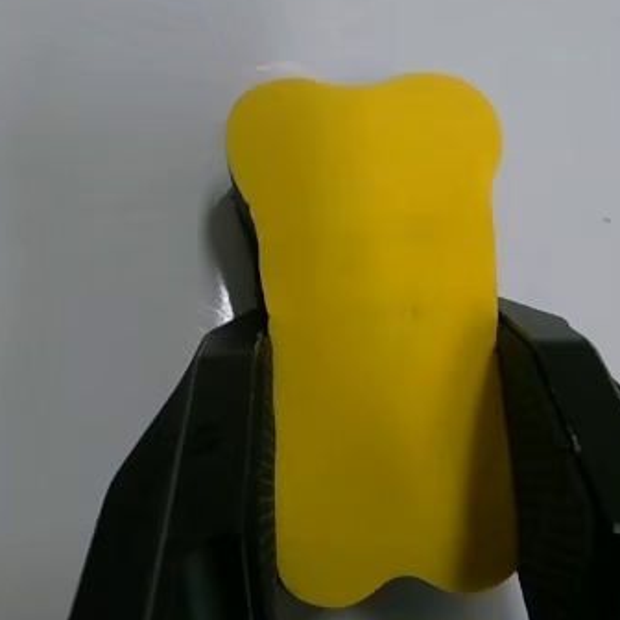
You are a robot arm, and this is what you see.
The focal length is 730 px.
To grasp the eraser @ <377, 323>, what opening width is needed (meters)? About 0.03 meters
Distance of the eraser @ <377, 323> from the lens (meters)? About 0.09 meters
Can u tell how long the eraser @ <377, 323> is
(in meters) About 0.06 meters
